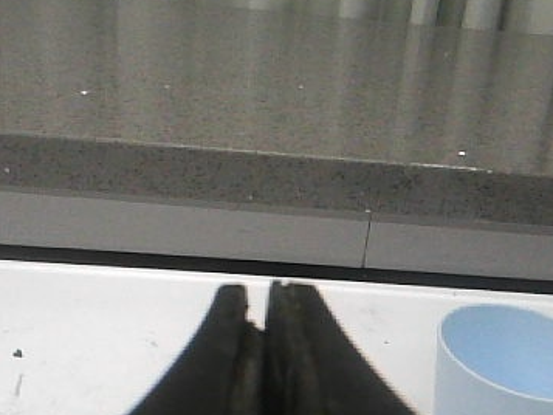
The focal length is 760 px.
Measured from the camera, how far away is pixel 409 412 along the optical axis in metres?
0.081

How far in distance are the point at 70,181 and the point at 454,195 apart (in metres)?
0.270

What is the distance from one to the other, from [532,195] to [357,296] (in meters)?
0.143

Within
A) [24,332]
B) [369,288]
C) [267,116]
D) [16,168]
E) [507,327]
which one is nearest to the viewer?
[507,327]

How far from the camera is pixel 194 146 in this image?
521 millimetres

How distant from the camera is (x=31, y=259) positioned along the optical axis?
1.814 feet

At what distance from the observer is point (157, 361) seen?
0.453 meters

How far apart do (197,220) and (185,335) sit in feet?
0.322

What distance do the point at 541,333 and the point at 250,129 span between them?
0.876 ft

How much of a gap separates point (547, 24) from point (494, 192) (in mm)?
716

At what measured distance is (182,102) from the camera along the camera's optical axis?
24.23 inches

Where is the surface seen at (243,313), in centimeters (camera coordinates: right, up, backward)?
(-0.5, -1.6, -11.4)

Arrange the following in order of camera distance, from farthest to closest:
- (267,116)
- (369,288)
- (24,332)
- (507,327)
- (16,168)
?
(267,116), (369,288), (16,168), (24,332), (507,327)

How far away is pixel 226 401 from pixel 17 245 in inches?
19.99

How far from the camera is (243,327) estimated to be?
10.8 cm

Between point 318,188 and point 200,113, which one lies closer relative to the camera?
point 318,188

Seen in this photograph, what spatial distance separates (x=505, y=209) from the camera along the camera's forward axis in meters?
0.546

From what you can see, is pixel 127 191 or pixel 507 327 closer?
pixel 507 327

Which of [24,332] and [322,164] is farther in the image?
[322,164]

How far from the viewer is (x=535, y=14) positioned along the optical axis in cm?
115.1

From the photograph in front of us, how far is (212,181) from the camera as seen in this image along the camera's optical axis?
530 millimetres

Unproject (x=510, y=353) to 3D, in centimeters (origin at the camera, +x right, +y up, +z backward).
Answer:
(11.7, -7.3, -38.9)

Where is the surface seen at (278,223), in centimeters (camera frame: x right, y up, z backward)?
(0.1, -1.2, -55.2)
